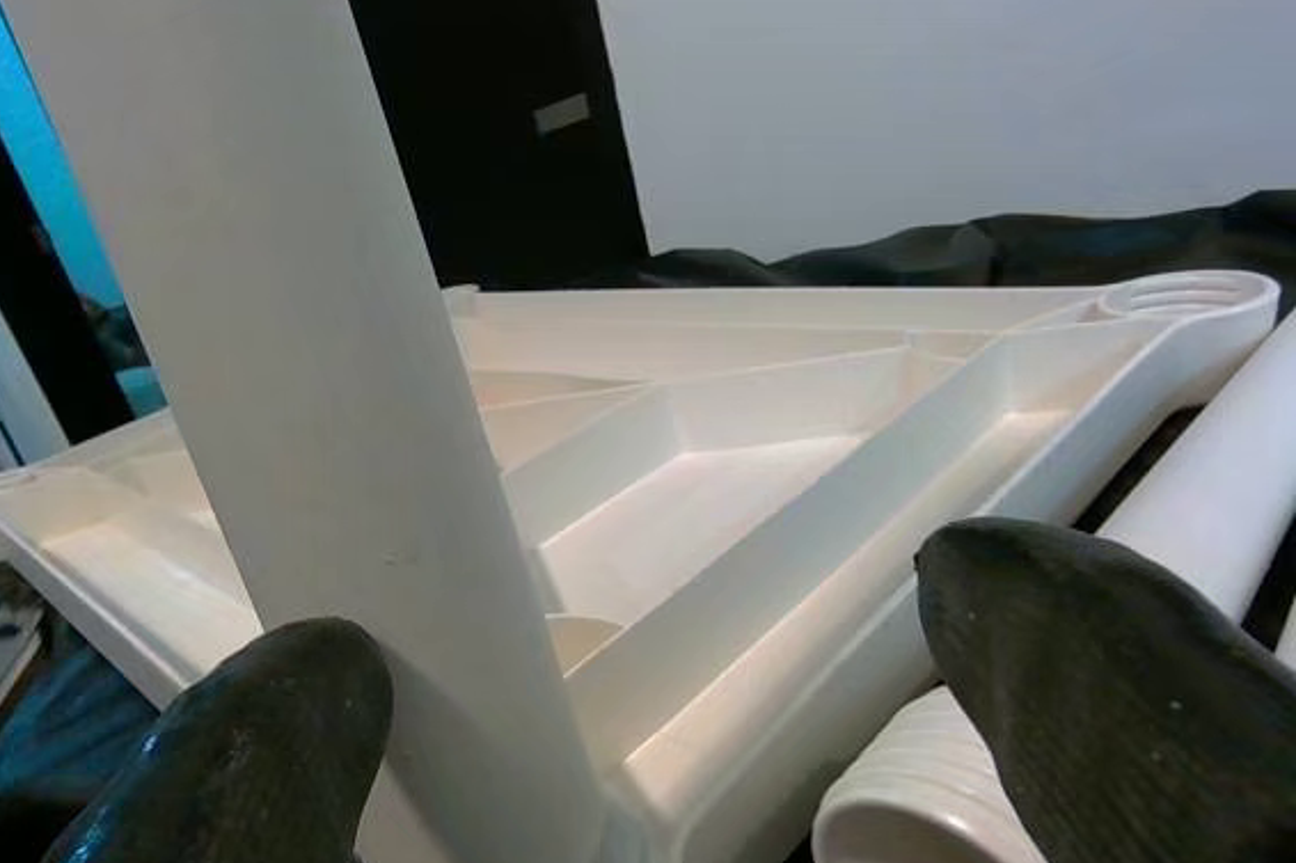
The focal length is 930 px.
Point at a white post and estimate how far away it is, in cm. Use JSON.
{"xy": [209, 94], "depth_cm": 8.2}
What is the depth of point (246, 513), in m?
0.099
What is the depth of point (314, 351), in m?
0.090
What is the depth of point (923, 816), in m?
0.117
